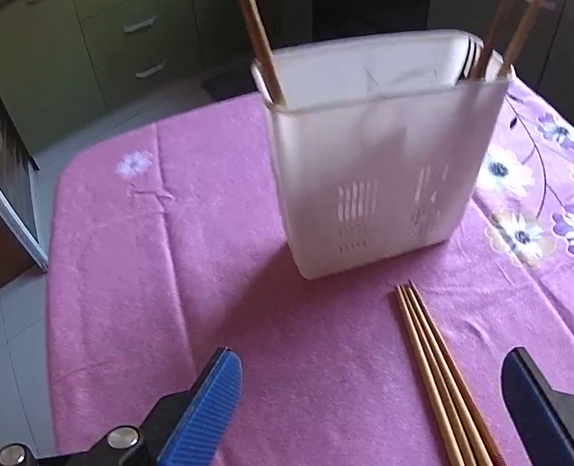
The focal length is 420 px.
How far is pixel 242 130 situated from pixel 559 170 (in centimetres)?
34.1

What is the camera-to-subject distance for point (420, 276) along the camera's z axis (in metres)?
0.31

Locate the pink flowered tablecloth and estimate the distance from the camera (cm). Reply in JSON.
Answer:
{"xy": [212, 278], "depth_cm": 32.7}

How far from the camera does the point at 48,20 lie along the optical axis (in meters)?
1.24

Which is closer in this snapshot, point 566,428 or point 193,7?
point 566,428

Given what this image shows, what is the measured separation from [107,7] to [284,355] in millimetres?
1592

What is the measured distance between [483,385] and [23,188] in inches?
64.59

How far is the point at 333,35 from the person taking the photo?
1511mm

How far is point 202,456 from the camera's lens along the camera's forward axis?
0.09 m

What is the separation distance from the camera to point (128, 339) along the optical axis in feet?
0.98

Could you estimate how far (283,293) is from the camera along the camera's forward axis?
0.31m

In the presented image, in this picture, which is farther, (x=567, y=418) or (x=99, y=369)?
(x=99, y=369)

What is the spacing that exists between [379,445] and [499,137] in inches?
13.39

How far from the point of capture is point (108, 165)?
1.419ft

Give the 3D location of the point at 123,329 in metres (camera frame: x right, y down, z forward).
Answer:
(-0.131, 0.073, 0.306)

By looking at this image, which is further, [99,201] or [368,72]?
[99,201]

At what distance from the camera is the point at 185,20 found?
61.82 inches

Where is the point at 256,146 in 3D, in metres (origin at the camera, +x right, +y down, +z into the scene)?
(-0.033, -0.087, 0.421)

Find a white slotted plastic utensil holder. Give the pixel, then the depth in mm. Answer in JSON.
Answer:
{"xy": [382, 169], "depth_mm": 236}
